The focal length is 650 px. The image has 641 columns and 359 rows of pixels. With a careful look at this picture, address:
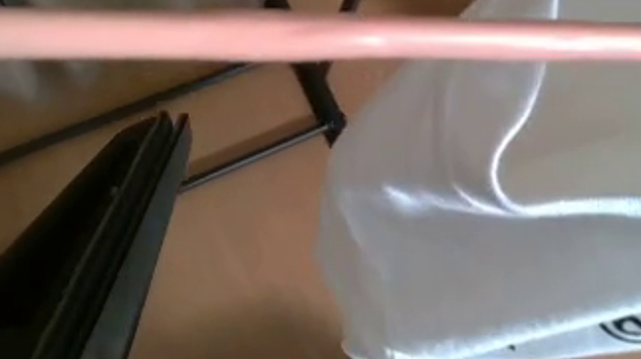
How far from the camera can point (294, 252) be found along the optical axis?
1.183 metres

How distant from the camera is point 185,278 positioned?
1.146 m

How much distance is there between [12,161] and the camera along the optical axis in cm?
115.2

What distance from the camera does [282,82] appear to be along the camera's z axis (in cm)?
126.5

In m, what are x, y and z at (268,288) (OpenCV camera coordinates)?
(-0.089, 0.193, 1.158)

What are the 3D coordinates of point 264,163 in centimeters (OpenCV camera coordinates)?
(-10.1, -3.0, 122.2)

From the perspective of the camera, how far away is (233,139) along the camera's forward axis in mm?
1221

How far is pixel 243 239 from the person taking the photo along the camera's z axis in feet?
3.864

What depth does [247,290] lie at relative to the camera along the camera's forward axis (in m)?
1.153

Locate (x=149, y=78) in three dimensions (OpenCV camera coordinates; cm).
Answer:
(-31.6, -19.0, 122.7)

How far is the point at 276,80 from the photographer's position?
1.263m

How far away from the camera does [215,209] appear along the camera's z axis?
3.892 feet
